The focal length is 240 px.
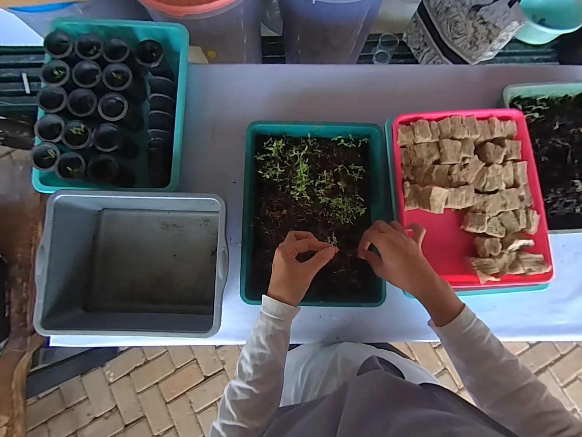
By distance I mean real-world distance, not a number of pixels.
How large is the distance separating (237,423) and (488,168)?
548 millimetres

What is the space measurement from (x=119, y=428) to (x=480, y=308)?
1.59 meters

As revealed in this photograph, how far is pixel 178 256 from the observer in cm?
48.6

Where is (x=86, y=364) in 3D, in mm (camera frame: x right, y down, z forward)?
(-895, 637, 1070)

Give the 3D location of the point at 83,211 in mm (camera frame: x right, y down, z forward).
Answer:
(-388, -13, 458)

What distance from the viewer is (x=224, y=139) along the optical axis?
521 mm

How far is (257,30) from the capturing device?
0.79 metres

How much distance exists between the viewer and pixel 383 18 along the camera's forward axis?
106.5 centimetres

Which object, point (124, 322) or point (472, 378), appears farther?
point (124, 322)

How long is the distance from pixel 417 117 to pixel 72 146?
0.63 meters

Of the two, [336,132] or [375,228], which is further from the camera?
[336,132]

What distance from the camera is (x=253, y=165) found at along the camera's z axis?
479 mm

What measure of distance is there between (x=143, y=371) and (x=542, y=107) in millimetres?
1731

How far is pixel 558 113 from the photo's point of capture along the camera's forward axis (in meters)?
0.51

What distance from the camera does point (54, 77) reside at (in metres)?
0.45

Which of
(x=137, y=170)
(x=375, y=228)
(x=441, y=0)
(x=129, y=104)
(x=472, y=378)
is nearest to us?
(x=472, y=378)

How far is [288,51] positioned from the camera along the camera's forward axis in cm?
86.7

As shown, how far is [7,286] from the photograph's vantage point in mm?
797

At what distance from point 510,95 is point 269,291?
63.5 centimetres

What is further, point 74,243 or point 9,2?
point 9,2

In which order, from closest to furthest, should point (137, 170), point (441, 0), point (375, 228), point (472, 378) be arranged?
1. point (472, 378)
2. point (375, 228)
3. point (137, 170)
4. point (441, 0)

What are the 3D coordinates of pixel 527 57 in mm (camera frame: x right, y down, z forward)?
(970, -658, 1003)

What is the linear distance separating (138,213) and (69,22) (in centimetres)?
38.3
